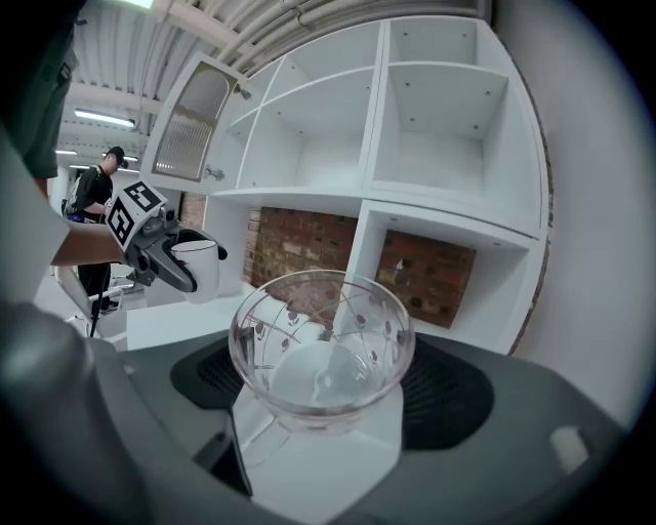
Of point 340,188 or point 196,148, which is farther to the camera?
point 196,148

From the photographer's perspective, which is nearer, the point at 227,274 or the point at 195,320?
the point at 195,320

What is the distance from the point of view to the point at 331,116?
425 millimetres

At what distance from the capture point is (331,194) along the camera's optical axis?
0.924ft

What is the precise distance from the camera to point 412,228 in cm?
32.4

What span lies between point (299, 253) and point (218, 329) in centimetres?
49.4

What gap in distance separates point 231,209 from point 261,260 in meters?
0.34

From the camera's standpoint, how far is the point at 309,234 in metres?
0.70

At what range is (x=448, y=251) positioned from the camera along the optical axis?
0.43 m

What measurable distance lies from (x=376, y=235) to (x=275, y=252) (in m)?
0.62

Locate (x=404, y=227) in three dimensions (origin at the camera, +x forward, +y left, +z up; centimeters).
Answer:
(34.1, -18.8, 7.3)

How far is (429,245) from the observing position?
1.522 feet

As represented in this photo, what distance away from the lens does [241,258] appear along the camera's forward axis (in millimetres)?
849

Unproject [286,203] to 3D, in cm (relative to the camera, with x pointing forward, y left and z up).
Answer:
(52.0, 13.4, 19.1)

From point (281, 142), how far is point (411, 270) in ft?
2.25

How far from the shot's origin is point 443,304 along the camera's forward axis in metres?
0.44

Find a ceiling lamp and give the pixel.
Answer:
(101,117)

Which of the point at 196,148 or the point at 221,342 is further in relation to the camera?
the point at 196,148
